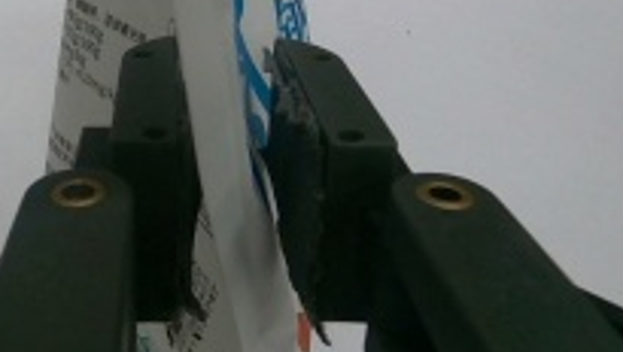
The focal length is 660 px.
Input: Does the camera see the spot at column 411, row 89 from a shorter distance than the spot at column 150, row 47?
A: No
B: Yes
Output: A
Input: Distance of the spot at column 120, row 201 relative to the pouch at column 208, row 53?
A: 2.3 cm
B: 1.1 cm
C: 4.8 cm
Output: A
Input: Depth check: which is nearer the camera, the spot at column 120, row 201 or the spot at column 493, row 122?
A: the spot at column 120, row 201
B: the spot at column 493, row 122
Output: A
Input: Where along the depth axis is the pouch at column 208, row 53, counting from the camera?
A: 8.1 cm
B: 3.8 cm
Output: A
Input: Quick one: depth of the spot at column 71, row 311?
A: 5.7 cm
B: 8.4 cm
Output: A
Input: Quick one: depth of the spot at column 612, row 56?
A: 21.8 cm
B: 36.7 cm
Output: B
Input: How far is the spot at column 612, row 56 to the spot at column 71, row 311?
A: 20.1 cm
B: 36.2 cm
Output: B
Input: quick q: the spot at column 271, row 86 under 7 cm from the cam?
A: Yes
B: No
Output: B
